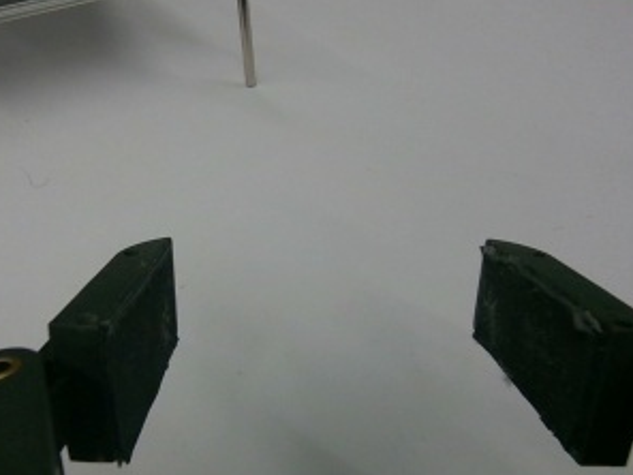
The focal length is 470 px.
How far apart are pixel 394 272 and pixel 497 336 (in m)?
0.094

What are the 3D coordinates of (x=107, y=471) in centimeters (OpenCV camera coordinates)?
(-6.2, 7.0, 13.4)

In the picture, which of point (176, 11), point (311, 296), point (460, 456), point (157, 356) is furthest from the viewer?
point (176, 11)

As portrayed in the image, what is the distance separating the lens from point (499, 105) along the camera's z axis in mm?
263

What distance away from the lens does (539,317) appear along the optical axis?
0.264ft

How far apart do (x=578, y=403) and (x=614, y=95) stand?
261mm

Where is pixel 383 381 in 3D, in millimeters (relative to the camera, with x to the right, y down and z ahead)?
(22, 48, 157)

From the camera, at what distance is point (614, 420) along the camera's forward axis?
7.2 cm

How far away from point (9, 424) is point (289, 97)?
0.233 m

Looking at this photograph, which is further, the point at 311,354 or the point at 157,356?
the point at 311,354

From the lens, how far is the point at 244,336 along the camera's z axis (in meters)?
0.165

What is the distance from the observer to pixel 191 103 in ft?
0.837

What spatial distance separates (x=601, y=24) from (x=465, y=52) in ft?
0.348

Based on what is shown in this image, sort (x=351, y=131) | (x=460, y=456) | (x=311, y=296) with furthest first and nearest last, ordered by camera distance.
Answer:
(x=351, y=131), (x=311, y=296), (x=460, y=456)

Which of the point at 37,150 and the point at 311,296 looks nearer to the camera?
the point at 311,296

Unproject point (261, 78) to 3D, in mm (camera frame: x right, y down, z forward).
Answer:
(-33, -94, 273)

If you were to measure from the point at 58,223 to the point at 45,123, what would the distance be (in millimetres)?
79

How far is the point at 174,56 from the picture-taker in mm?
287

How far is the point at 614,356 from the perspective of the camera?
68 millimetres

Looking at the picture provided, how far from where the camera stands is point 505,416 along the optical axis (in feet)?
0.498

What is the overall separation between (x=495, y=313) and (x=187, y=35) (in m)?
0.287

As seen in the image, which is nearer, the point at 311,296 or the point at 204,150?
the point at 311,296

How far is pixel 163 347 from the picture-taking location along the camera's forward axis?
0.086 metres
